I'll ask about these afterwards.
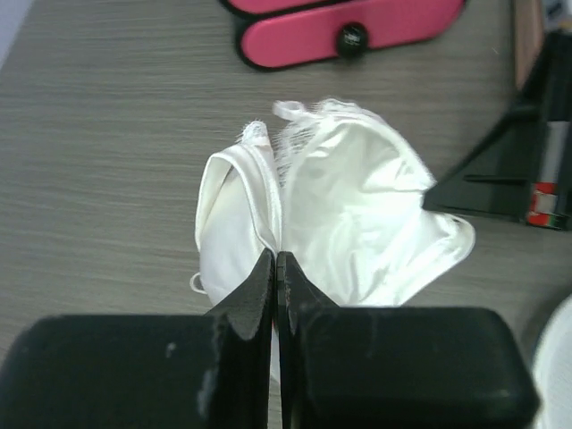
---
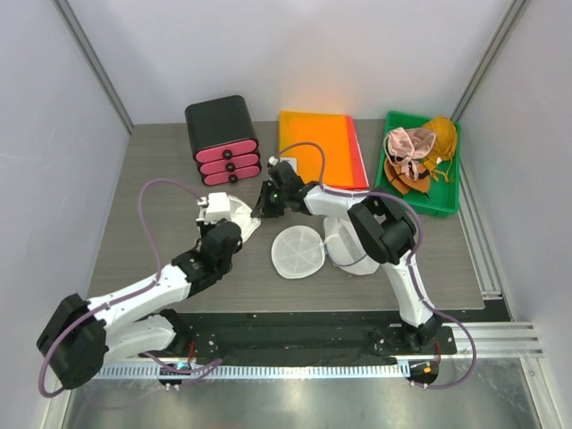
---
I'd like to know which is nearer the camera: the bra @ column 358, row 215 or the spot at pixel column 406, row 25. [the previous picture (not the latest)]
Going with the bra @ column 358, row 215.
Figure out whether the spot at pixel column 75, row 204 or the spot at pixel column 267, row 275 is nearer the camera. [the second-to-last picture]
The spot at pixel column 267, row 275 is nearer the lens.
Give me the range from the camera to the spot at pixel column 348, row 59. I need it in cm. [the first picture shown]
Estimated at 29.1 cm.
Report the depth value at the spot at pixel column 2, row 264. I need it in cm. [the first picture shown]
Roughly 30.8 cm from the viewpoint.
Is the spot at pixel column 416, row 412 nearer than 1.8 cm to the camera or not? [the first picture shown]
No.
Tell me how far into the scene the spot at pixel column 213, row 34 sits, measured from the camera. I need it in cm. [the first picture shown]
Somewhere near 36.0 cm.
